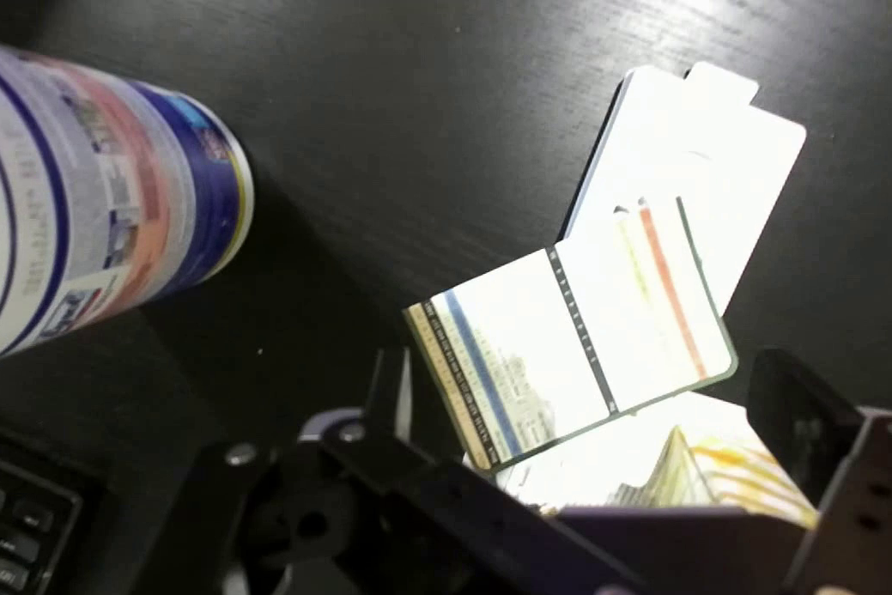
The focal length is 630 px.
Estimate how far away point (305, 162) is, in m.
0.343
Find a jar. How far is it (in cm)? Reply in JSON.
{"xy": [83, 197], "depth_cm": 19.6}
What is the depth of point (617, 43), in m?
0.324
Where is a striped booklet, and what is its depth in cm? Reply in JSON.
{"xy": [573, 352], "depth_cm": 33.8}
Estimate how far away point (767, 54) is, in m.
0.323
